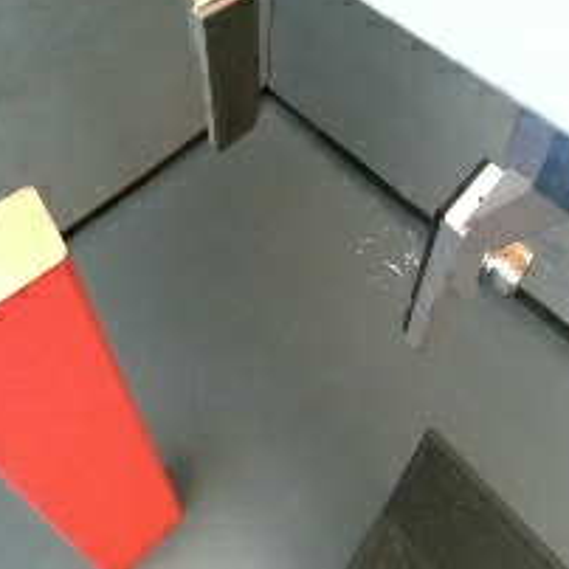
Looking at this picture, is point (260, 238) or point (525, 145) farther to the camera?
point (260, 238)

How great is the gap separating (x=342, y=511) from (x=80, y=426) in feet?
0.460

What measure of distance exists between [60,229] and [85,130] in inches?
2.21

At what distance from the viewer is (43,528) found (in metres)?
0.222

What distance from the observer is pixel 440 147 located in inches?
12.37

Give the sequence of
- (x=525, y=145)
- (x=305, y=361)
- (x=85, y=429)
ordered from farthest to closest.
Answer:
(x=305, y=361) > (x=85, y=429) > (x=525, y=145)

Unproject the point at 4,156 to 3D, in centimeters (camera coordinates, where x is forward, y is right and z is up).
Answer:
(29.2, -18.4, 6.3)

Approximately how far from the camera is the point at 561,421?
248 millimetres

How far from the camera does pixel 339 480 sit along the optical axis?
0.233 m

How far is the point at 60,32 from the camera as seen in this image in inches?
12.14

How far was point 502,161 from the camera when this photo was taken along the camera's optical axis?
0.292 metres

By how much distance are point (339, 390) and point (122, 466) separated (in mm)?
134

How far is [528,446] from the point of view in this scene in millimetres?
241

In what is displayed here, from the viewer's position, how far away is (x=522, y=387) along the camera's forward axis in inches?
10.20

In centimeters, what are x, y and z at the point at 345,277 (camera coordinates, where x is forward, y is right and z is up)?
(30.0, 4.1, 0.3)

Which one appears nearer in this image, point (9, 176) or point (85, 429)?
point (85, 429)

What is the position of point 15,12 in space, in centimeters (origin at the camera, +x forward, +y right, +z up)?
(29.4, -17.7, 13.4)

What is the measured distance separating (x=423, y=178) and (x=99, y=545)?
0.265 m

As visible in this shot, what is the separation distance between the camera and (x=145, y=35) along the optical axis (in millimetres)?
337

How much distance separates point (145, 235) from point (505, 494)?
26.1 centimetres

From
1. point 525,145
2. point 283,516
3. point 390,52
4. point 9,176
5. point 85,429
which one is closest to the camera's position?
point 525,145

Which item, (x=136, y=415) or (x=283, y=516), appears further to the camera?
(x=283, y=516)

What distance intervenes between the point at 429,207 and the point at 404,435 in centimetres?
13.3
